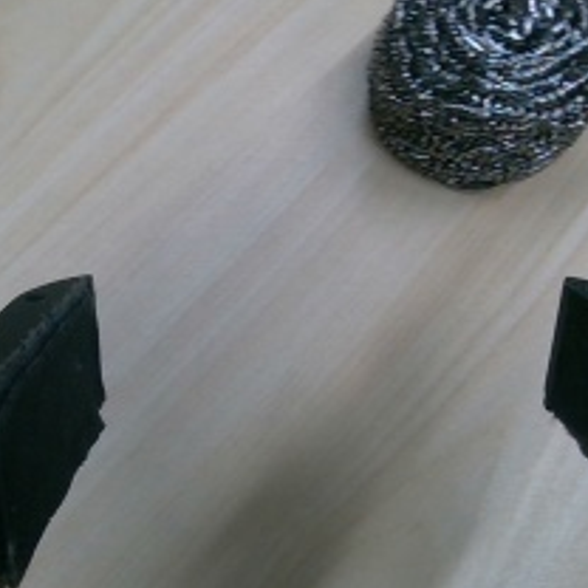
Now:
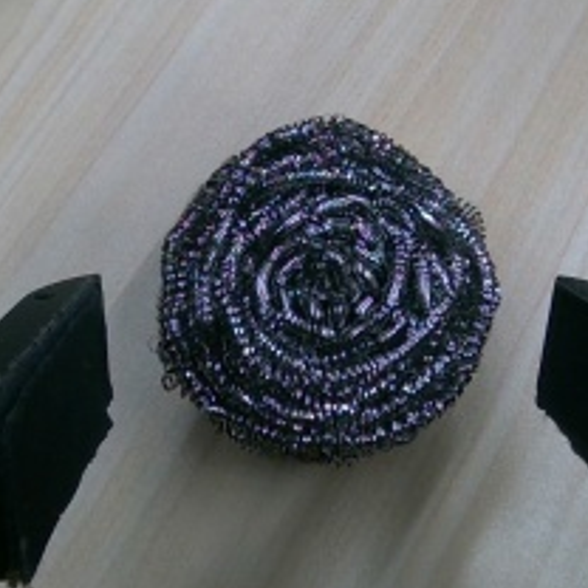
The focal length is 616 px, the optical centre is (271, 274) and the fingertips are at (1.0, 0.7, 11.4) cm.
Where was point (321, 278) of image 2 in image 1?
[514, 7]
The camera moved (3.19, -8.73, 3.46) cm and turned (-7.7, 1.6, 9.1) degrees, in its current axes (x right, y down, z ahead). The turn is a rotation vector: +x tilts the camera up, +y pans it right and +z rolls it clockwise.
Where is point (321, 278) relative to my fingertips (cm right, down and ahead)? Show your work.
In image 1: (514, 7)
Lens distortion: small
With the camera's turn undone = (514, 7) rotated by (7.7, -1.6, -9.1) degrees = (457, -132)
Parallax in y = -132 - 278 = -410 px
Pixels from centre = -132 - 274 = -406 px
Depth = (focal length × move down - pixels from centre × move ahead) / parallax = (616 × (-8.73) - (-406) × 3.46) / (-410) = (-5377.68 - (-1404.76)) / (-410) = -3972.92 / (-410) = 9.7 cm
Right of the camera = (x - centre x) × depth / focal length = (321 - 271) × 9.7 / 616 = 0.8 cm
Down from the camera = (y - centre y) × depth / focal length = (278 - 274) × 9.7 / 616 = 0.1 cm
Offset = (right, down, depth) - fingertips = (0.8, 0.1, 9.7) - (1.0, 0.7, 11.4) = (-0.2, -0.6, -1.7) cm
Between the fingers? maybe
